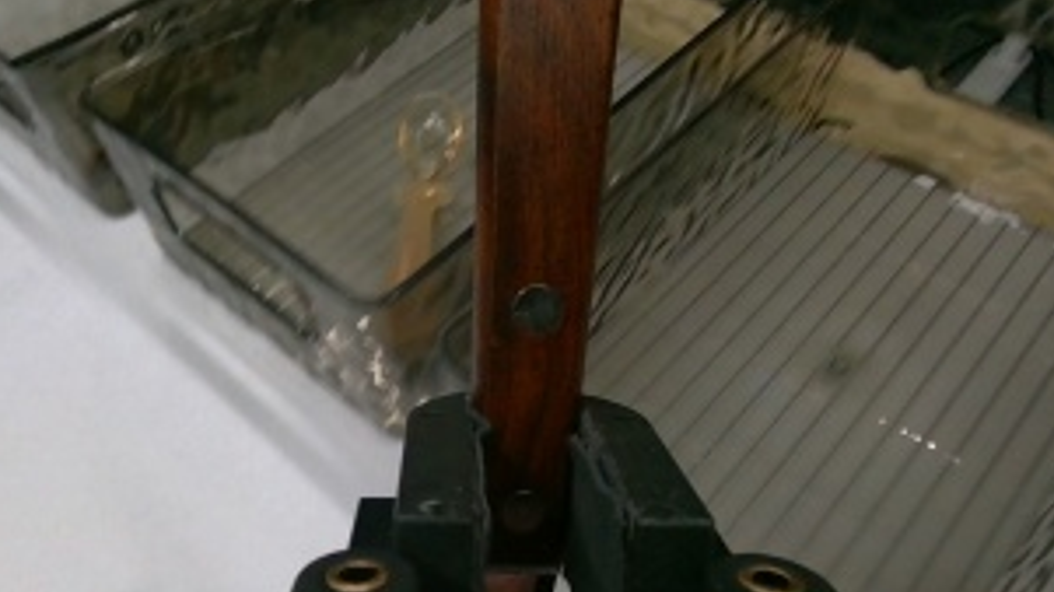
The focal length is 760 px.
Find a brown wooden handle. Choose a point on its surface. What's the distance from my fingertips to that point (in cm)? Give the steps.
Where the fingertips would meet: pixel (504, 444), depth ≈ 11.2 cm
Brown wooden handle: pixel (551, 22), depth ≈ 7.1 cm
Ahead = object depth - fingertip depth = 7.1 - 11.2 = -4.1 cm
Right of the fingertips ≈ 0.1 cm
Down from the fingertips ≈ -4.2 cm
Straight-line distance = √(ahead² + right² + down²) = √((-4.1)² + 0.1² + (-4.2)²) = 5.9 cm
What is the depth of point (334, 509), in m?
0.257
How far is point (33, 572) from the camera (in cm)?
25.3
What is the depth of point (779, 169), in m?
0.331
